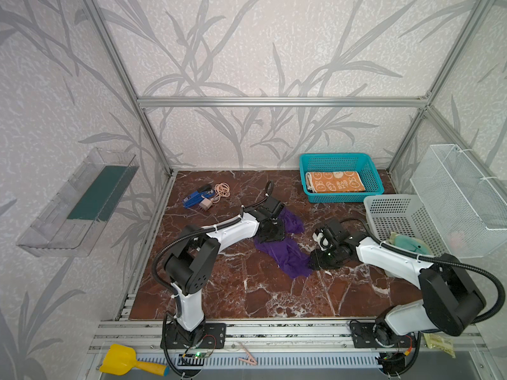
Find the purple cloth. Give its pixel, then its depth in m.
(287, 254), 0.902 m
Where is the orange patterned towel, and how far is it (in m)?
(318, 181), 1.140 m
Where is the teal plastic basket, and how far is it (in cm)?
(362, 163), 119.5 cm
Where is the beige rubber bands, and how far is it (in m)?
(222, 189), 1.147 m
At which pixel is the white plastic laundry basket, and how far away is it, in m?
(381, 216), 1.064 m
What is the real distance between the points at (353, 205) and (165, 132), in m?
0.96
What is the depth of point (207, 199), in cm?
109.5
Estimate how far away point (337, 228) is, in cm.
72.4
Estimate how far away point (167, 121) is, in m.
1.06
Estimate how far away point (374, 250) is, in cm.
58.6
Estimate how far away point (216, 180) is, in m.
1.21
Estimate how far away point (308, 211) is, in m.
1.09
